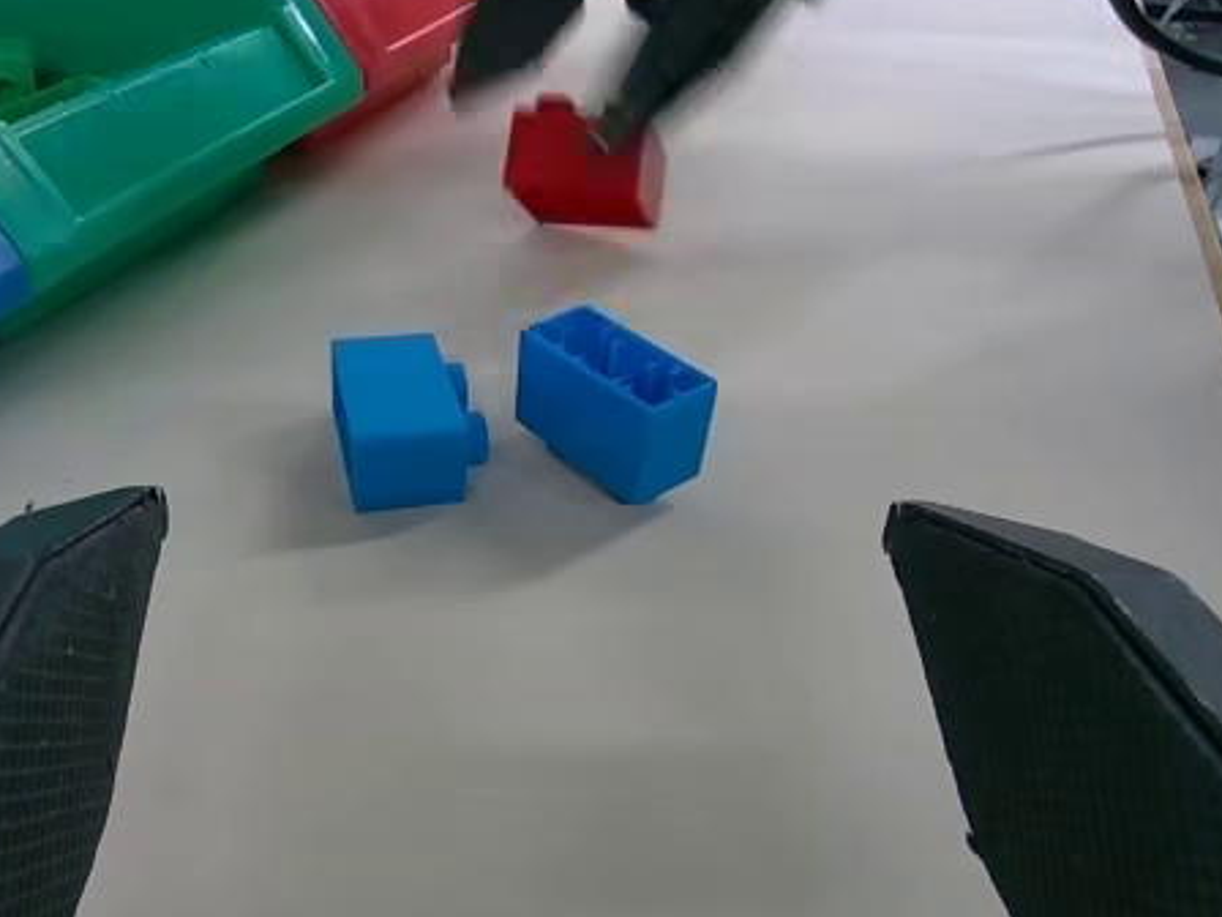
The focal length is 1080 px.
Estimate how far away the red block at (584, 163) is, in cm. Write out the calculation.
Physical size ≈ 3.8 cm
Edges: (507, 152), (661, 174)
Size in the image = √((661 - 507)² + (174 - 152)²) = 156 px
Distance from the camera = focal length · physical size / size in the image = 1080 · 3.8 / 156 = 26.3 cm
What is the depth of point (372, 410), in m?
0.182
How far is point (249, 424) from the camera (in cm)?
20.5
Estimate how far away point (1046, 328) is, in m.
0.239
